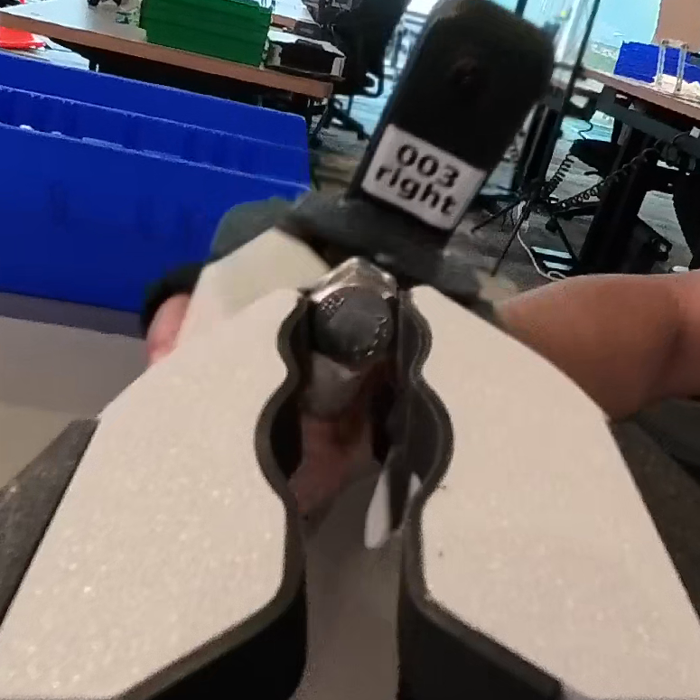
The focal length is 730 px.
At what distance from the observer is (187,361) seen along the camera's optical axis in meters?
0.11

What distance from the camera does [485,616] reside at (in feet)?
0.23

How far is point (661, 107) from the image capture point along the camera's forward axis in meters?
2.45

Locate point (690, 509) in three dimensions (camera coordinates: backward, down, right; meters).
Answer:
(-0.081, 0.018, 0.038)

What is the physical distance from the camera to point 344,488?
1.123ft

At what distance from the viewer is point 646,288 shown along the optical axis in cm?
46.7

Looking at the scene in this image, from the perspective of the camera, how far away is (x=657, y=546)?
7.6 cm

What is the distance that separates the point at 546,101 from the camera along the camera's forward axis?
3.43 meters

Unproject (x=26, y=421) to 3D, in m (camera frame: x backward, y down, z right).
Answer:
(-0.336, 0.032, -0.147)

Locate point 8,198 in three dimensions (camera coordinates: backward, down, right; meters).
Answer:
(-0.404, -0.084, -0.187)

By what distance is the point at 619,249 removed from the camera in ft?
10.42

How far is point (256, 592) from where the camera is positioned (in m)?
0.07

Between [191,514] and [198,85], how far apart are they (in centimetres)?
186.0
